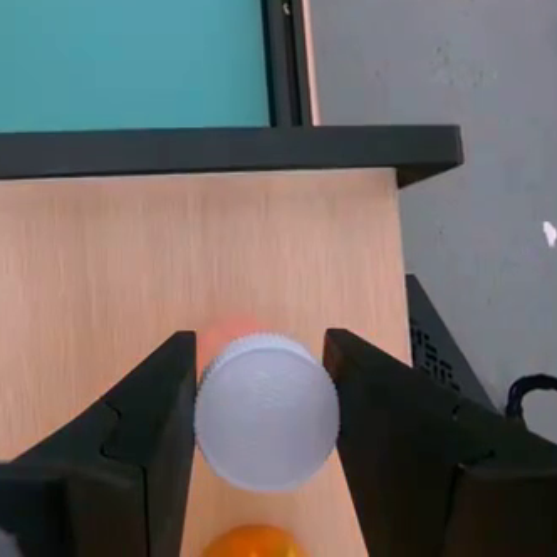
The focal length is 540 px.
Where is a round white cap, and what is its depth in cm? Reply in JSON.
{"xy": [267, 395], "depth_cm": 9.4}
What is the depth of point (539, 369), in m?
1.28
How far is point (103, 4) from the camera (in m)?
0.32
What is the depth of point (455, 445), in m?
0.06
